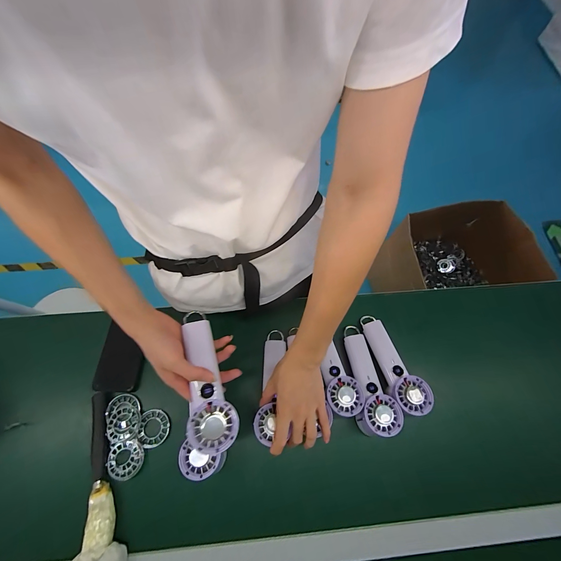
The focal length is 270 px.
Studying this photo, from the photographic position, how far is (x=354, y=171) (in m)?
0.26

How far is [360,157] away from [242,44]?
0.13 metres

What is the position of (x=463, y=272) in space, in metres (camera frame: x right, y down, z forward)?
(0.839, -0.038, 1.254)

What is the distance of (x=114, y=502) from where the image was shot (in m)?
0.43

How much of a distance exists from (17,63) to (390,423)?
0.57 m

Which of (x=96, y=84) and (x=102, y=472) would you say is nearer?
(x=96, y=84)

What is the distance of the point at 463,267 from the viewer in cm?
126.3

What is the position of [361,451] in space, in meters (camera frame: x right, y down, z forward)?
(0.155, 0.329, 0.528)

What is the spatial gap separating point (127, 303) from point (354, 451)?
48.9 centimetres

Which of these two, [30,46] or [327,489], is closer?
[30,46]

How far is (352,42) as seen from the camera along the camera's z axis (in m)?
0.18

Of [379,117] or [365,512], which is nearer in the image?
[379,117]

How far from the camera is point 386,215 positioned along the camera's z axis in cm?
28.5

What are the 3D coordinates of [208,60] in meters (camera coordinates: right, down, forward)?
(-0.045, -0.139, 0.173)

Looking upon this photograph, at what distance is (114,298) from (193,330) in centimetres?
11.4

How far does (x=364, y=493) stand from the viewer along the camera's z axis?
0.50 meters

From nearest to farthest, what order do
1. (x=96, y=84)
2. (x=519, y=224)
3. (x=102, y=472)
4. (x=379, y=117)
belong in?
(x=96, y=84) → (x=379, y=117) → (x=102, y=472) → (x=519, y=224)

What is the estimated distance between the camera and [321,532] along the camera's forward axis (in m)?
0.48

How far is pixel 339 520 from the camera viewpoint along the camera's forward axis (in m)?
0.49

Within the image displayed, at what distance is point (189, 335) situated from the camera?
40.5 centimetres

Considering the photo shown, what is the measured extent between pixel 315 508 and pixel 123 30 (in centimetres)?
67.6

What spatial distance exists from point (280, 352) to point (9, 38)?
48.9 centimetres

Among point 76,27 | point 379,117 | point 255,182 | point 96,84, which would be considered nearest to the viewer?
point 76,27
